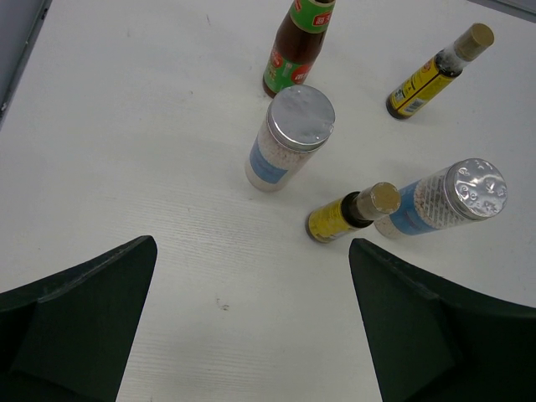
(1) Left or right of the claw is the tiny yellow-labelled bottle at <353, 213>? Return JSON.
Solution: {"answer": "right"}
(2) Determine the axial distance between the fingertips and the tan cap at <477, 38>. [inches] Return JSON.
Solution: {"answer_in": 10.3}
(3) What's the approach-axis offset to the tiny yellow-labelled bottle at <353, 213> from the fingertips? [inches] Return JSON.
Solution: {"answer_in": 4.1}
